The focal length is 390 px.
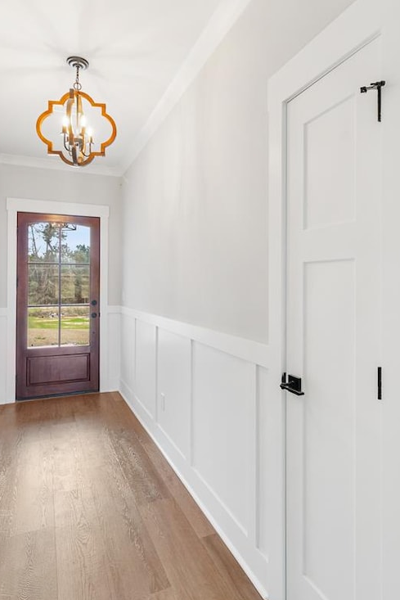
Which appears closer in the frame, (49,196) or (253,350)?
(253,350)

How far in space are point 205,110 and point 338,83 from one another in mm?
1149

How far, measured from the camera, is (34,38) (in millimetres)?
2190

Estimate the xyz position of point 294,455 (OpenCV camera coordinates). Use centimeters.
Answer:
(35, 57, 148)

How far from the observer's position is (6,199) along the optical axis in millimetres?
4178

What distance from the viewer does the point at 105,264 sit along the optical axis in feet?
15.1

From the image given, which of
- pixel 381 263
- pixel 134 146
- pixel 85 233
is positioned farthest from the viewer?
pixel 85 233

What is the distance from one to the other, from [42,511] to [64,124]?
219cm

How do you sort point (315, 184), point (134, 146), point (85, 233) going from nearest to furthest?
point (315, 184) < point (134, 146) < point (85, 233)

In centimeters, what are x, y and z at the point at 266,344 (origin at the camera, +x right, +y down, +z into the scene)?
(28, 18, 164)

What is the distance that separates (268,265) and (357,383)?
2.00 ft

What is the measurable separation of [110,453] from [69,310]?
6.45ft

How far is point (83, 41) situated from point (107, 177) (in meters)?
2.43

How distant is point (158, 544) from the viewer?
1.98 metres

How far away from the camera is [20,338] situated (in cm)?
431

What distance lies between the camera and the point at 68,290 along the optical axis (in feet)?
14.6

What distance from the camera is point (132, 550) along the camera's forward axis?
1933mm

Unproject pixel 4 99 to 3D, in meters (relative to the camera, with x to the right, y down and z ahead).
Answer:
(-1.48, -1.52, 2.95)

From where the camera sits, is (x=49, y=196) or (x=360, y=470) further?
(x=49, y=196)

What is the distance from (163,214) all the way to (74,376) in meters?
2.43

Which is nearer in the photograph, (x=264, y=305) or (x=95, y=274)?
(x=264, y=305)

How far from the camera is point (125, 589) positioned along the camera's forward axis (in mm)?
1694

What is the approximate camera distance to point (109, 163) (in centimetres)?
438
